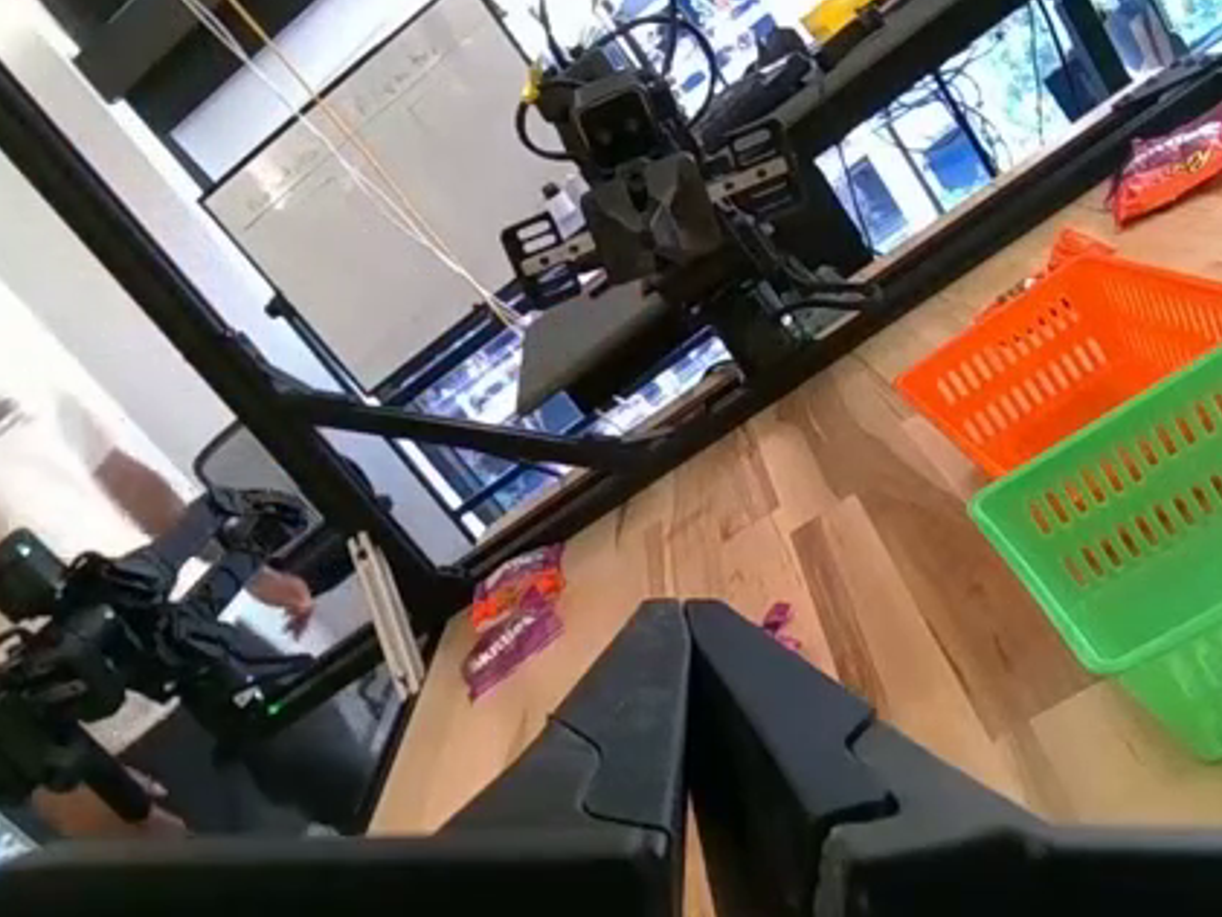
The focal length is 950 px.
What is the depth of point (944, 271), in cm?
71.9
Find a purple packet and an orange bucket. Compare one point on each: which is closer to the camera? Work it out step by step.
Purple packet: pixel (526, 631), depth ≈ 68.0 cm
Orange bucket: pixel (1116, 320), depth ≈ 45.1 cm
Depths: 45.1 < 68.0
Closer to the camera: orange bucket
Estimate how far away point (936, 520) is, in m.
0.465
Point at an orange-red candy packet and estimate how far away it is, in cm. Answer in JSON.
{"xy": [1179, 161], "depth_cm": 59.2}
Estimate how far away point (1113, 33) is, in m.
2.479
